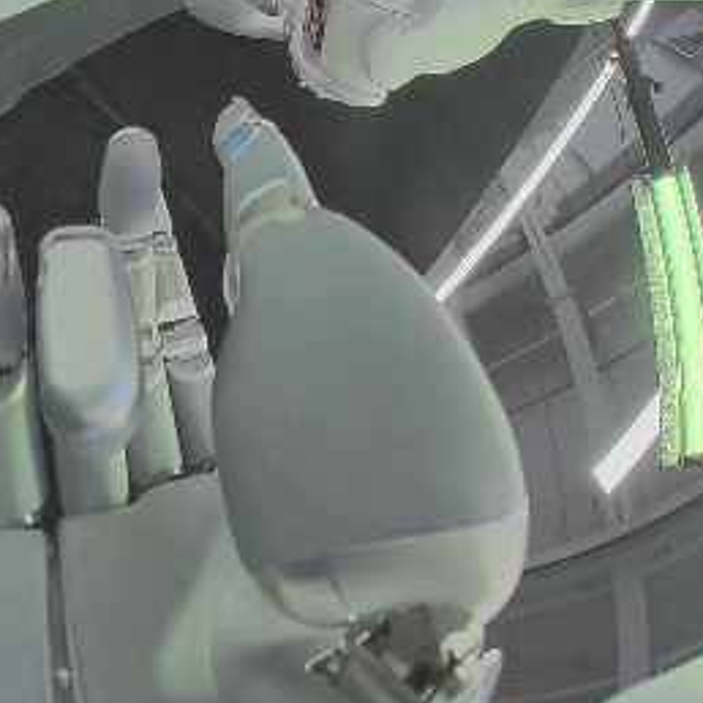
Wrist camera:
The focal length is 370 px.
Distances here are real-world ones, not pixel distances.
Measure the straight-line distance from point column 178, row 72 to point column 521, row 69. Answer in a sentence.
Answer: A straight line from point column 178, row 72 to point column 521, row 69 would be 124.2 centimeters long.
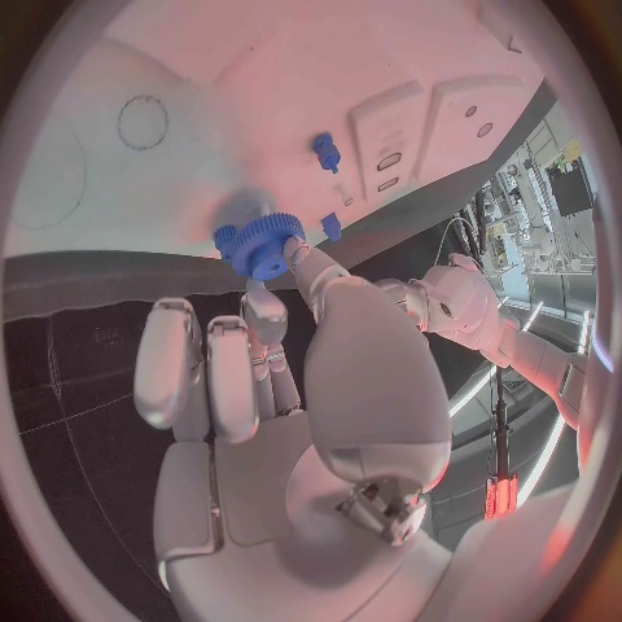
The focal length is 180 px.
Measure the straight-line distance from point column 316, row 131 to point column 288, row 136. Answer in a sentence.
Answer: A straight line from point column 316, row 131 to point column 288, row 136 would be 1.8 centimeters long.
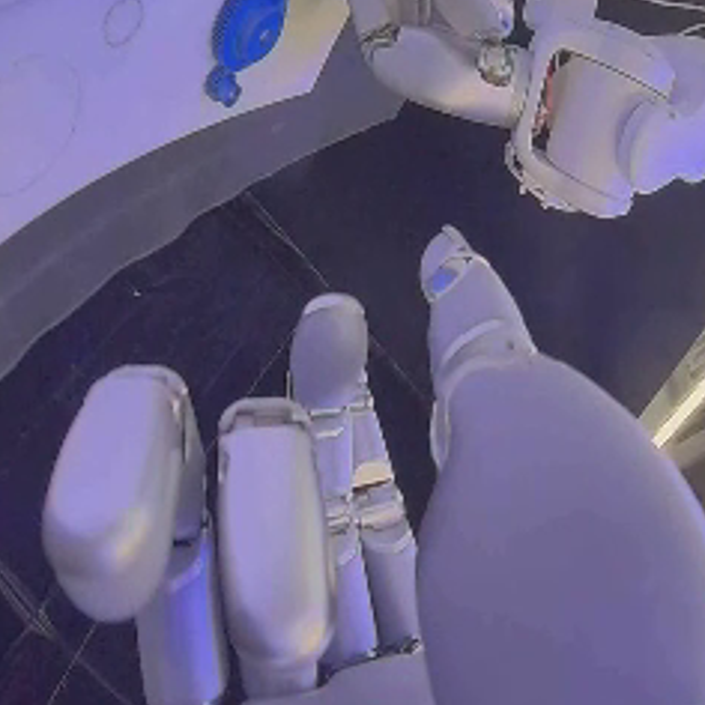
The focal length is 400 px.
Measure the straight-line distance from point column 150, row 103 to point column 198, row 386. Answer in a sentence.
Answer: A straight line from point column 150, row 103 to point column 198, row 386 would be 71.2 centimeters long.
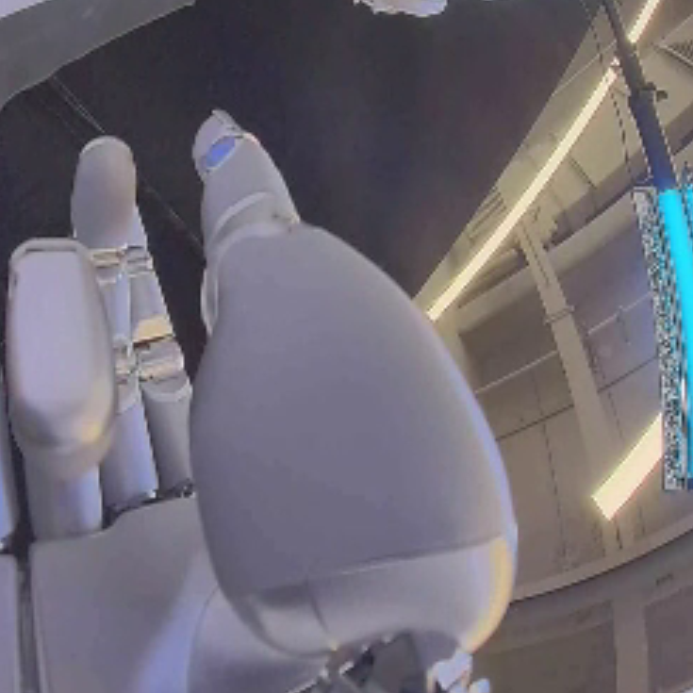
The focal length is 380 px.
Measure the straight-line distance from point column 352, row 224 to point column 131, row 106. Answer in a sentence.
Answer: A straight line from point column 352, row 224 to point column 131, row 106 would be 78.3 centimeters long.
